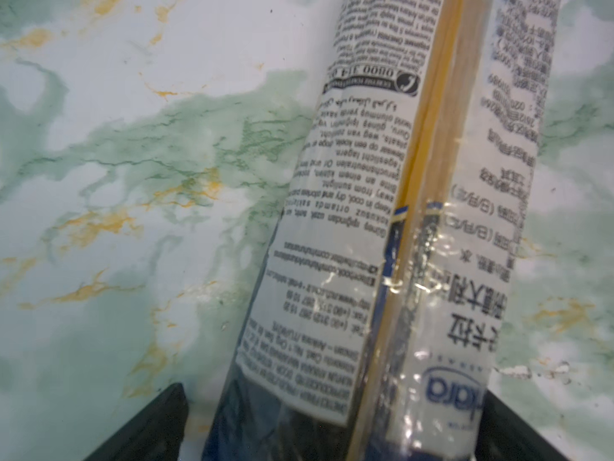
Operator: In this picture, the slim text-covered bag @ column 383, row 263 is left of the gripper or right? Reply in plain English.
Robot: To bring the tool in line with the slim text-covered bag @ column 383, row 263, nudge it right.
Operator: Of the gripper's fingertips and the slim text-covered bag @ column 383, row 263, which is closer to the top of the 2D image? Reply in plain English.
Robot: The slim text-covered bag @ column 383, row 263 is nearer the top of the 2D image than the gripper's fingertips.
